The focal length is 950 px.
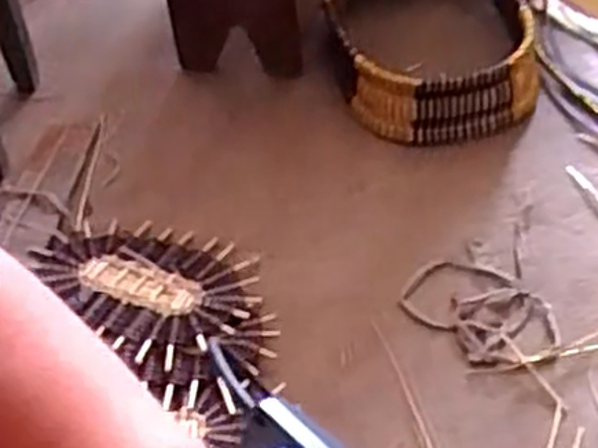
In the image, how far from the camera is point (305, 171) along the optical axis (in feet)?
4.227

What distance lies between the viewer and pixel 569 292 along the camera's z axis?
1.138 metres

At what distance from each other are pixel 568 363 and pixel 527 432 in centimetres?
10.6

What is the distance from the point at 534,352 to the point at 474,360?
2.66 inches

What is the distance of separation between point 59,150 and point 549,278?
0.738 m

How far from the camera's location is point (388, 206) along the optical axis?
1232 mm

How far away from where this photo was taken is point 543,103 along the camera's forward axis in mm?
1368

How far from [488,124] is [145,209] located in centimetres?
49.6

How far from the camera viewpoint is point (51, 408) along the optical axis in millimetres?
317

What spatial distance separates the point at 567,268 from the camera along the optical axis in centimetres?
116.1

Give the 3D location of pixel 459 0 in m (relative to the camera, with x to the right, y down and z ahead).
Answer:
(0.257, -0.358, 1.522)

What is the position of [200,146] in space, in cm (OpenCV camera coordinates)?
(-14.6, -11.4, 138.9)

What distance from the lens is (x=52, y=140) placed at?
143.9 centimetres

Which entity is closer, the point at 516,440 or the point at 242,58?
the point at 516,440

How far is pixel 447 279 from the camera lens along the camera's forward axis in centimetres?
116.1

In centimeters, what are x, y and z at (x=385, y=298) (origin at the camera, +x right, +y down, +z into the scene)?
(10.4, 9.1, 115.0)

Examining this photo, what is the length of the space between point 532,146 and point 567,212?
0.132m

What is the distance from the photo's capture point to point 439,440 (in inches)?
40.13

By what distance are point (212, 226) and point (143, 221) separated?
0.373 ft
